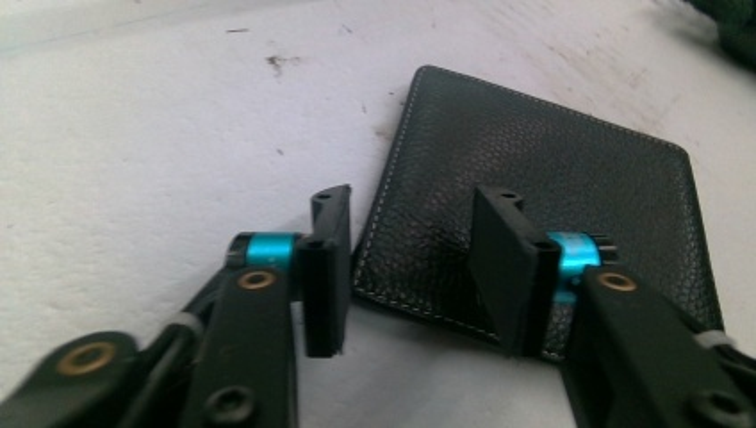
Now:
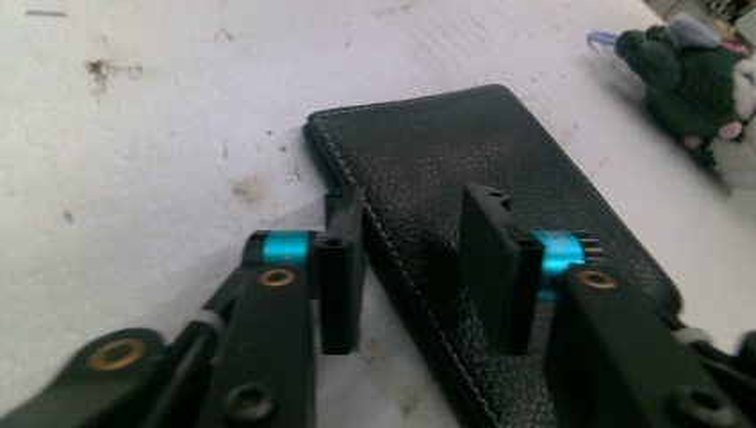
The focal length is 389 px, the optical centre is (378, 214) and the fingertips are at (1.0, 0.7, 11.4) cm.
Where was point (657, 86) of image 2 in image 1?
[728, 22]
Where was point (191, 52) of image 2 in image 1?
[327, 44]
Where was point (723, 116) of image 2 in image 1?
out of view
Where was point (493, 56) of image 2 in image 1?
[556, 20]
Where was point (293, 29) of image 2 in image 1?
[391, 19]
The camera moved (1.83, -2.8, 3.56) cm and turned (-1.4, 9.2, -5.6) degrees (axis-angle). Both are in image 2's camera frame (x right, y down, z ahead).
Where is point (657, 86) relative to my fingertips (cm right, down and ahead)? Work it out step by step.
Match in image 1: (728, 22)
Lens distortion: small
With the camera's turn undone = (728, 22) rotated by (1.4, -9.2, 5.6) degrees = (646, 62)
Disparity in y = 62 - 86 = -24 px
Pixels from centre = 62 - 214 = -152 px
Depth = (focal length * move down - pixels from centre * move ahead) / disparity = (389 * (-2.8) - (-152) * 3.56) / (-24) = (-1089.2 - (-541.12)) / (-24) = -548.08 / (-24) = 22.8 cm
Right of the camera ≈ 16.5 cm
Down from the camera ≈ -7.6 cm
Offset = (right, down, depth) - fingertips = (16.5, -7.6, 22.8) - (1.0, 0.7, 11.4) = (15.5, -8.3, 11.4) cm
Would the fingertips close on that exact spot? no
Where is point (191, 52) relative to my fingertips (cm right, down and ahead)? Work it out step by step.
Match in image 1: (327, 44)
Lens distortion: small
With the camera's turn undone = (327, 44) rotated by (1.4, -9.2, 5.6) degrees = (279, 19)
Disparity in x = 279 - 191 = 88 px
Pixels from centre = 279 - 378 = -99 px
Depth = (focal length * move right - pixels from centre * move ahead) / disparity = (389 * 1.83 - (-99) * 3.56) / 88 = (711.87 - (-352.44)) / 88 = 1064.31 / 88 = 12.1 cm
Right of the camera = (x - centre x) * depth / focal length = (191 - 378) * 12.1 / 389 = -5.8 cm
Down from the camera = (y - centre y) * depth / focal length = (52 - 214) * 12.1 / 389 = -5.0 cm
Offset = (right, down, depth) - fingertips = (-5.8, -5.0, 12.1) - (1.0, 0.7, 11.4) = (-6.8, -5.7, 0.7) cm
Would the fingertips close on that exact spot? no
